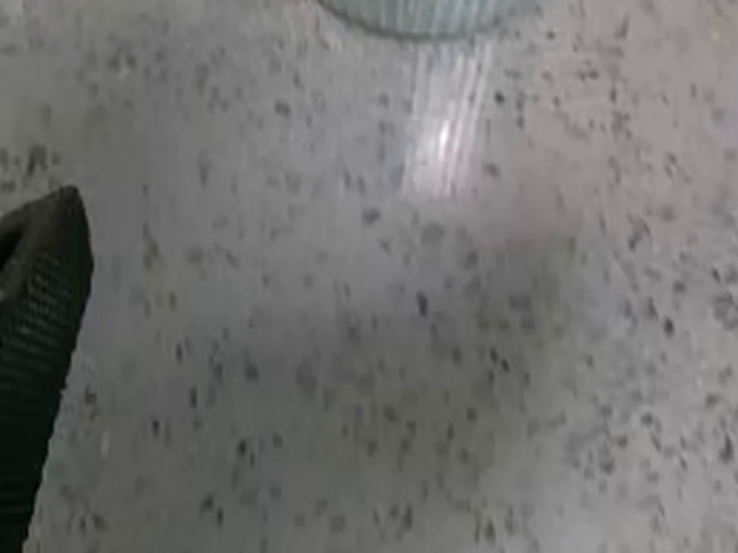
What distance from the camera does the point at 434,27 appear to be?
0.199 meters

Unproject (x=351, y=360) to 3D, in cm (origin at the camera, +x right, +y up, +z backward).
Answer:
(-0.4, -1.8, -19.4)

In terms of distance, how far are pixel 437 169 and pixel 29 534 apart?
0.375ft

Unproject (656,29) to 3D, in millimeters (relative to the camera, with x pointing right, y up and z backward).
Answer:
(65, 56, -209)

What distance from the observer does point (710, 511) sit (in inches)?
7.44

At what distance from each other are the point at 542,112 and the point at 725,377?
0.069 m

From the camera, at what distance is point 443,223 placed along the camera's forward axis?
200 millimetres

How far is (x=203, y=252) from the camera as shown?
198mm

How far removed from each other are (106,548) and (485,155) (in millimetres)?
115

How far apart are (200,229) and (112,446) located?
49mm

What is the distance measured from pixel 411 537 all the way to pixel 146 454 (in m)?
0.057

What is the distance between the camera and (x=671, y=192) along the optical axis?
20.2 centimetres

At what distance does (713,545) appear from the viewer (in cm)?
18.8

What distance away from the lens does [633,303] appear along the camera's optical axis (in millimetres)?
197

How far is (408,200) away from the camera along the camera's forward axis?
0.201 meters

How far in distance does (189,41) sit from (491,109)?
0.229 ft

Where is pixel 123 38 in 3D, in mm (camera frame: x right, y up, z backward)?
(-56, 54, -207)

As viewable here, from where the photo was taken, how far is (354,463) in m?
0.190
